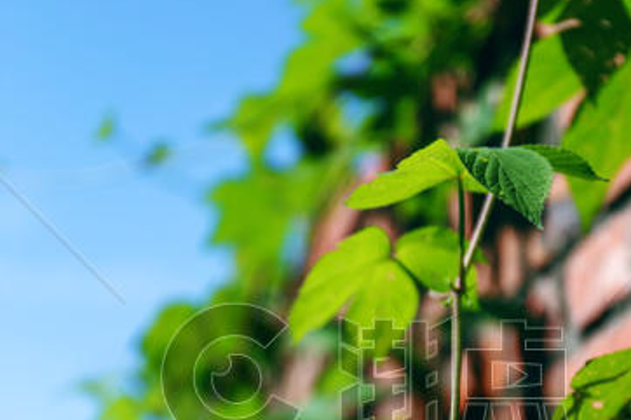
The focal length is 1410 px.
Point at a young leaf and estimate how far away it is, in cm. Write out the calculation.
Pixel: (410, 176)
Endpoints: (349, 206), (457, 155)
Apparent span = √((457 - 349)² + (206 - 155)²) = 119 px
Real span ≈ 6.6 cm
Distance = focal length × real span / apparent span = 1410 × 6.6 / 119 = 78.2 cm
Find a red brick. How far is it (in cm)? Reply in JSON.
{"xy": [603, 267], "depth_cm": 124.2}
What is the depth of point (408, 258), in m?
0.902
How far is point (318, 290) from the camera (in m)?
0.923
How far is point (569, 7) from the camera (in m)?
0.911
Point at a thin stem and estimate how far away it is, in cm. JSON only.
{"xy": [523, 58], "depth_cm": 86.7}
